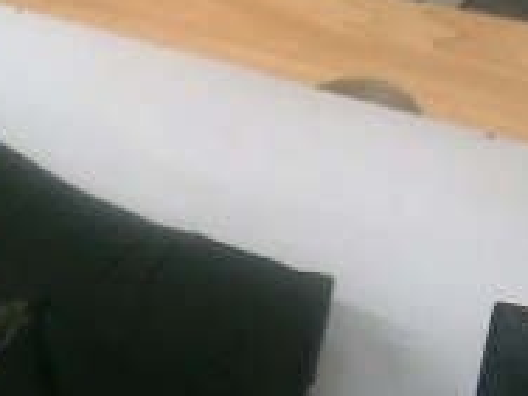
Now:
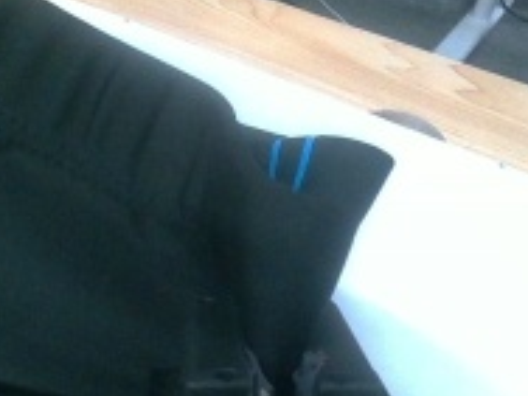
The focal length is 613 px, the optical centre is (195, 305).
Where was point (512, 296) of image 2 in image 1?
hidden
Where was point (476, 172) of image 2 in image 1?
[457, 150]
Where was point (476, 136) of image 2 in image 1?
[459, 97]
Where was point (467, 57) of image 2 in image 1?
out of view
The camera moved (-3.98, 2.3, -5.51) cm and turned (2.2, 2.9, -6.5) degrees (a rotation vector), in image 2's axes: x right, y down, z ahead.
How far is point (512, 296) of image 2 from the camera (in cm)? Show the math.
In image 1: hidden, so can't triangulate
Depth ≈ 22.1 cm
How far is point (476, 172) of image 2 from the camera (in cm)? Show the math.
In image 1: (457, 150)
Lens distortion: small
Without the rotation = (457, 150) rotated by (-2.2, -2.9, 6.5) degrees = (433, 206)
Disparity in x = 433 - 476 = -43 px
Pixels from centre = 433 - 195 = 238 px
Depth = (focal length * move right - pixels from centre * move ahead) / disparity = (613 * (-3.98) - 238 * (-5.51)) / (-43) = (-2439.74 - (-1311.38)) / (-43) = -1128.36 / (-43) = 26.2 cm
